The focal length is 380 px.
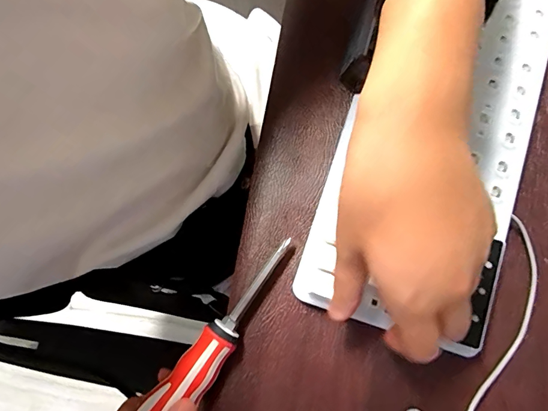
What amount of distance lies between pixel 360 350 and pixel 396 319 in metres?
0.09

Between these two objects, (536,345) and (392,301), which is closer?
(392,301)

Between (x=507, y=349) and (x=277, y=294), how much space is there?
0.16 metres

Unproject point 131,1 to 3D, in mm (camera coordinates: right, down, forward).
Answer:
(-74, -107, 205)

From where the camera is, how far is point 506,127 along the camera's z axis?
0.27 meters

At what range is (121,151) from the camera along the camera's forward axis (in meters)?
0.26

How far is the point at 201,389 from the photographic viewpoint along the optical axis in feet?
0.79

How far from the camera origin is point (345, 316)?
8.87 inches

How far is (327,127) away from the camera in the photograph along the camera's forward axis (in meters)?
0.30

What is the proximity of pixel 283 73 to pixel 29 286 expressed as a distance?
261mm

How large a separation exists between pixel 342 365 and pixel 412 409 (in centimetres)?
5.3

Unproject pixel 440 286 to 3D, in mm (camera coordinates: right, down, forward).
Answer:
(78, 38, 175)

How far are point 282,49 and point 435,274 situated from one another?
23.0 cm

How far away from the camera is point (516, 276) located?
0.27 m

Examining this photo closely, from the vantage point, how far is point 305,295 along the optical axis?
264 mm

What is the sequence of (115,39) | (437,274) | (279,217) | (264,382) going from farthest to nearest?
(279,217), (264,382), (115,39), (437,274)

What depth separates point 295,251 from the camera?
282mm

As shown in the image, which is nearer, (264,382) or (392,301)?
(392,301)

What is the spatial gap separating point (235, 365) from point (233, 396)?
19 mm

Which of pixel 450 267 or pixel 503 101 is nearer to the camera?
pixel 450 267

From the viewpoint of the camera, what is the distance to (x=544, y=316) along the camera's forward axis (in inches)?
10.07

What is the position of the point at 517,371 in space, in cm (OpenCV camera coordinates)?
(16.7, 11.3, 25.1)

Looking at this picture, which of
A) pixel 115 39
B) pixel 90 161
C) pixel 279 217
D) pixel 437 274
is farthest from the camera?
pixel 279 217
